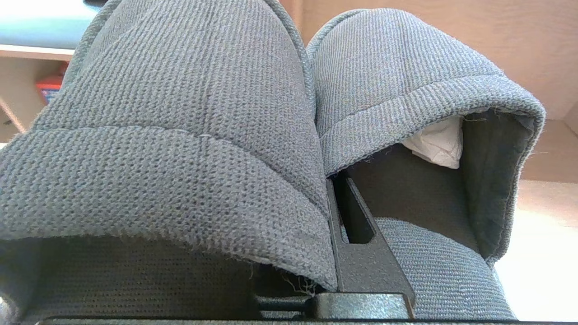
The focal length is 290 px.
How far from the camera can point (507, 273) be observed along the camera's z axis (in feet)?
2.572

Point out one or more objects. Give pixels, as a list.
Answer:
- slippers (180, 136)

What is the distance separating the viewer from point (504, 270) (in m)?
0.789
